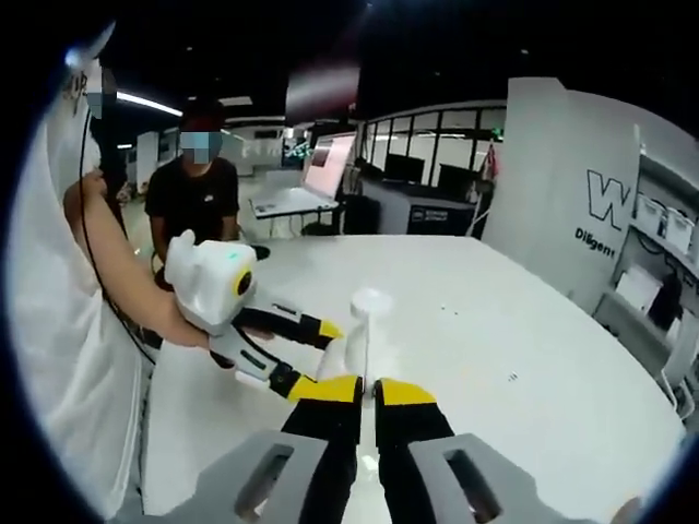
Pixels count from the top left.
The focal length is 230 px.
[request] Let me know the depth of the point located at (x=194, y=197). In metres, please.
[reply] 0.68 metres
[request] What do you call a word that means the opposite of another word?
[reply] It is called an antonym.
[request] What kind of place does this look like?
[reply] An office or lab space
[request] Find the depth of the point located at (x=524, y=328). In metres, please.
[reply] 0.46 metres
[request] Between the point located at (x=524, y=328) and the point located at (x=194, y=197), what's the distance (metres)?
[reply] 1.15 metres
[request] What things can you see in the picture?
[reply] I can see two grippers with yellow tips, a white object between them, people, a laptop, monitors and shelves.
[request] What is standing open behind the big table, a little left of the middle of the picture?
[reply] It is an open laptop on a small stand or desk.
